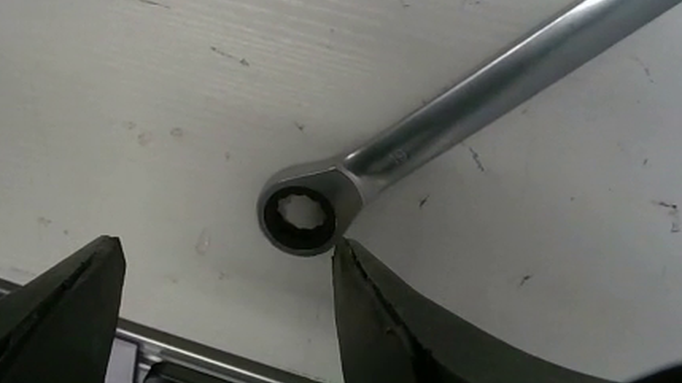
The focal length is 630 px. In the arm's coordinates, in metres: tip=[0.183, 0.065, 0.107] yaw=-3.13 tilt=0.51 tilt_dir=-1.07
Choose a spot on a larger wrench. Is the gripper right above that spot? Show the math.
Larger wrench: pixel (342, 183)
Going straight down, the gripper lands at: (304, 117)
Error right in the picture ≈ 0.017 m
Error up in the picture ≈ -0.022 m
Picture right, in the arm's axes = (cos(yaw), sin(yaw)) = (cos(-3.13), sin(-3.13)) = (-1.000, -0.012)
Picture up, in the arm's axes = (-sin(yaw), cos(yaw)) = (0.012, -1.000)
Move = error right × picture right + error up × picture up = 0.017 × (-1.000, -0.012) + (-0.022) × (0.012, -1.000) = (-0.017, 0.022) m
New position = tip + move = (0.183, 0.065) + (-0.017, 0.022) = (0.166, 0.087) m
Distance to move = √((-0.017)² + 0.022²) = 0.028 m
Lined up (within 0.02 m)? 0.028 ≥ 0.02, so no
